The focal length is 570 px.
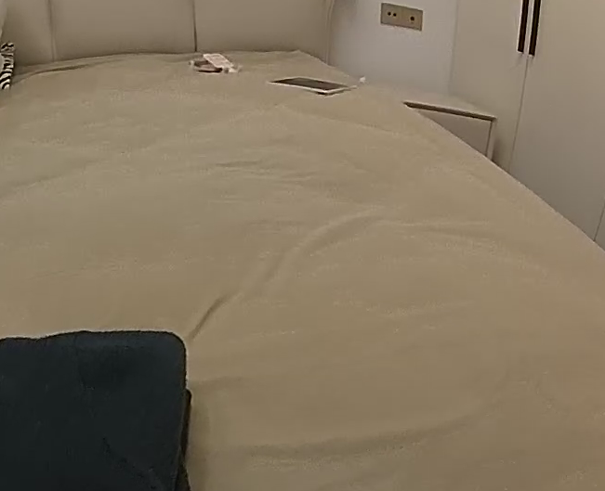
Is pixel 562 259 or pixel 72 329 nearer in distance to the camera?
pixel 72 329

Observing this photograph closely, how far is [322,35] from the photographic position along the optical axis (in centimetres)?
194.7

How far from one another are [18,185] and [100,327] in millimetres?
389

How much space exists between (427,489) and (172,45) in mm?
1766

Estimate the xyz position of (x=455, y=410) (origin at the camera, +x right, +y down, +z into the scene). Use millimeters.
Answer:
(102, 100, 353)

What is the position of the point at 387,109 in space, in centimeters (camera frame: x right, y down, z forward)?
(18.2, -28.7, 116.7)

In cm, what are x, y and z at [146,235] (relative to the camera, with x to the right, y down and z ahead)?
(-14.7, -1.2, 53.5)

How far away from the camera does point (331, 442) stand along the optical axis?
311 mm

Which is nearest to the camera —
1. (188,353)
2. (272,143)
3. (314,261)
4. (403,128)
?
(188,353)

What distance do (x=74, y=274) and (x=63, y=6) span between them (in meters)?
1.539

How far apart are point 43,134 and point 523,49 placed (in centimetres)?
153.0

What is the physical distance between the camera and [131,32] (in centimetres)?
173.8

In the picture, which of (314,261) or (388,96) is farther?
(388,96)

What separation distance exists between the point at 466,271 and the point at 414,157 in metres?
0.370

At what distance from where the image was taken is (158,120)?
0.983 m

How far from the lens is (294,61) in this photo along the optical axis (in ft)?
5.563

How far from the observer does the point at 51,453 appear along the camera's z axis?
0.265 meters

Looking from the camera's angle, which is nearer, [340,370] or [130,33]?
[340,370]

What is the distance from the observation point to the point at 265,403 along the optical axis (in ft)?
1.095

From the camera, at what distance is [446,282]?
1.684 ft

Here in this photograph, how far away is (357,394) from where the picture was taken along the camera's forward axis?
0.353 meters

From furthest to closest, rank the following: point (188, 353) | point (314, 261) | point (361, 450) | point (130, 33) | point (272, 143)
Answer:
point (130, 33)
point (272, 143)
point (314, 261)
point (188, 353)
point (361, 450)

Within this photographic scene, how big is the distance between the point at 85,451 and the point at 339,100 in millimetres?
1051
